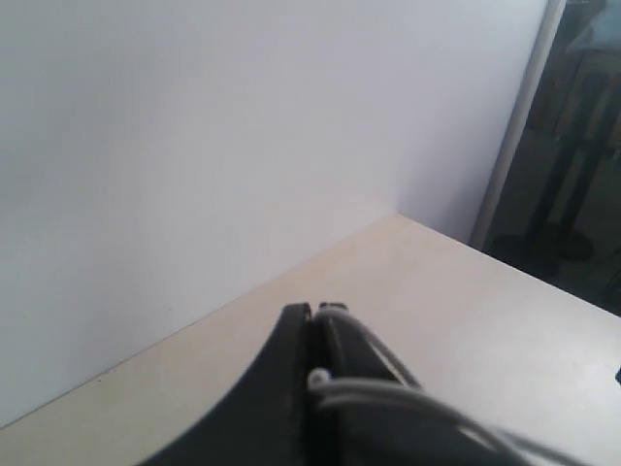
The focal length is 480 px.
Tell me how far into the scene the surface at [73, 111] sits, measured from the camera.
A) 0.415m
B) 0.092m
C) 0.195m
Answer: A
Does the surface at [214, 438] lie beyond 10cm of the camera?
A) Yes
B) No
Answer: B
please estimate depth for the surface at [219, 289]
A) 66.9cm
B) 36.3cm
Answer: A
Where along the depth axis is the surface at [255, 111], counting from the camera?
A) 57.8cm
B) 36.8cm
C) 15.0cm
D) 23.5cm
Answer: A
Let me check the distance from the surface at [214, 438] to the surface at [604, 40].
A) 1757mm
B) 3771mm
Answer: B
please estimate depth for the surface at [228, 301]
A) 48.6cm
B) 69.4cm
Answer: B
